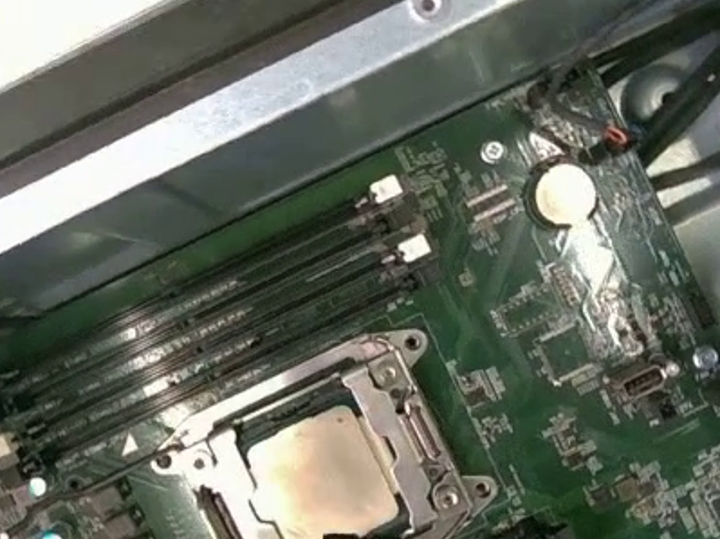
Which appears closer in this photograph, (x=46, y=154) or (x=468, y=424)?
(x=46, y=154)

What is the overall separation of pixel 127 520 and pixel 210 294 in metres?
0.08

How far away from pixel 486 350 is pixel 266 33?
0.17 meters

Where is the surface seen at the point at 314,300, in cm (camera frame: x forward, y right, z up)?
(24.0, -1.5, -1.0)

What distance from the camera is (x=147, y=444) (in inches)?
9.39

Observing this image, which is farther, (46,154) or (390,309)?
(390,309)

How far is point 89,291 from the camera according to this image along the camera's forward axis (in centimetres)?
23.5

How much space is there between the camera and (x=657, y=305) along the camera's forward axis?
0.25 meters

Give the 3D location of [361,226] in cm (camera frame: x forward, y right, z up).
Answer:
(24.0, 0.0, 1.4)

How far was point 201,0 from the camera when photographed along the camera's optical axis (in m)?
0.09

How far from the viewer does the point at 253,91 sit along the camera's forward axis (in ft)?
0.31

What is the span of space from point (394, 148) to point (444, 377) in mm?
79

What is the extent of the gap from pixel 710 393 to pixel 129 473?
7.87 inches

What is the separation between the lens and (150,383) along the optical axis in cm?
23.8

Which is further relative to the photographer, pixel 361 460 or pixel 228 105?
pixel 361 460

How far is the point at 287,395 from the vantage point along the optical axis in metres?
0.24

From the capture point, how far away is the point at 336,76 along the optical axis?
94 mm

